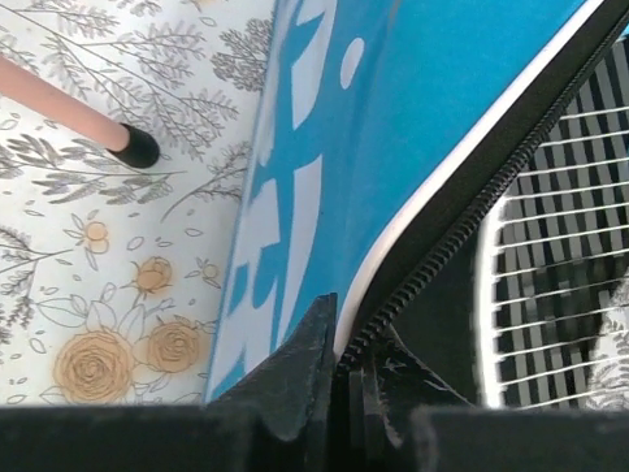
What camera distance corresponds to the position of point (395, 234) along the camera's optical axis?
0.106m

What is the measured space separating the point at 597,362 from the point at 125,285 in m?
0.269

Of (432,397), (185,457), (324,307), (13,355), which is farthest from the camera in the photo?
(13,355)

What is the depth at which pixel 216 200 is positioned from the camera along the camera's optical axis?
31.4 cm

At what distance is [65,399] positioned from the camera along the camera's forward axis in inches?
11.50

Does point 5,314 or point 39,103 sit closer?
point 39,103

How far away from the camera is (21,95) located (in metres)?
0.238

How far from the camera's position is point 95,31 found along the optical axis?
32.4 cm

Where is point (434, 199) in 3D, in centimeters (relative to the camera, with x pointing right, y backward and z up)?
(2.3, -10.7, 0.7)

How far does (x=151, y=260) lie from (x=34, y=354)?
0.244ft

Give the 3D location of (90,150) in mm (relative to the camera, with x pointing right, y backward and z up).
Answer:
(-121, -314, 47)

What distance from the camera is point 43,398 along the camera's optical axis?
29.3cm

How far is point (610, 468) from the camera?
0.100 feet

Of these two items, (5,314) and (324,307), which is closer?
(324,307)

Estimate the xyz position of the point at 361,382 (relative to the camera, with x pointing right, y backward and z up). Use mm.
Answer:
(8, -91, -24)

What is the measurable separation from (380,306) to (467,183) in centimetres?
3.0

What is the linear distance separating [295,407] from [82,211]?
0.262 metres

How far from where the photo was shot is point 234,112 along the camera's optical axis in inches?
12.70

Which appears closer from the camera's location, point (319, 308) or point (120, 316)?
point (319, 308)

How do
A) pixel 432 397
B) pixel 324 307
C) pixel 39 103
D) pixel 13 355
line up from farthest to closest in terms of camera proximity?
pixel 13 355 > pixel 39 103 > pixel 324 307 > pixel 432 397

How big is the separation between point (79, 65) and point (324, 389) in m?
0.293

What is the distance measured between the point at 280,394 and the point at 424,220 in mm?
44

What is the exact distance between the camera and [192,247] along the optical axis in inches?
12.18
